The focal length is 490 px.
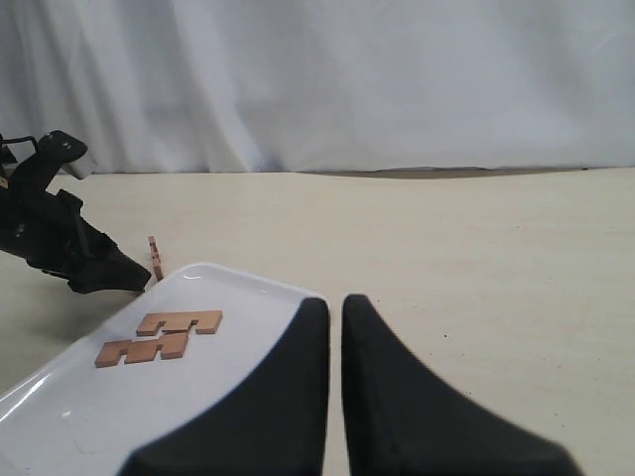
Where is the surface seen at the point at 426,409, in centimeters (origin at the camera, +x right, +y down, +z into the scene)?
(1.5, 2.6, 6.7)

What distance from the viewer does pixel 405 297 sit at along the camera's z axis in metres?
0.45

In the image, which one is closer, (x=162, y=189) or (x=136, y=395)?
(x=136, y=395)

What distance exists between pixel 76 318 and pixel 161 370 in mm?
134

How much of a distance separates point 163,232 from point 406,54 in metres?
0.37

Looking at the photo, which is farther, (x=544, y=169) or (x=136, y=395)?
(x=544, y=169)

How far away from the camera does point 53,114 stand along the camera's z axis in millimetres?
770

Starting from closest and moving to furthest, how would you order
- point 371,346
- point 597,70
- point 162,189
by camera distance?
point 371,346 < point 597,70 < point 162,189

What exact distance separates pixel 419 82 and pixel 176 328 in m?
0.41

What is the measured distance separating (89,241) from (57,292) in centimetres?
14.5

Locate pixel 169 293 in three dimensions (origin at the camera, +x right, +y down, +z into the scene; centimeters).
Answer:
(-14.3, 7.3, 47.8)

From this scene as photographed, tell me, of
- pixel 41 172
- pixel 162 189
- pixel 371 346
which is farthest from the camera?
pixel 162 189

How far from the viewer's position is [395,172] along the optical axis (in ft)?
2.26

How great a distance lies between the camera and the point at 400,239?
0.54m

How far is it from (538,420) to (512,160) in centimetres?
38.6

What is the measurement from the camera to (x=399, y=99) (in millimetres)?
634

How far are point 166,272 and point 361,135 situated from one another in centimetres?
31.7

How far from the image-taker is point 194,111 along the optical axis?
2.379 feet

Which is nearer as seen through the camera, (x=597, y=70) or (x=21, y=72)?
(x=597, y=70)

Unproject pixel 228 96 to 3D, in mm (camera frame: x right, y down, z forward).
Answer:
(-125, -174, 702)

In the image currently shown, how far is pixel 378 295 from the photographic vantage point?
0.45 metres

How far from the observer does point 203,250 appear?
55.9 centimetres

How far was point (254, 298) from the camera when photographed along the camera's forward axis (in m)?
0.46
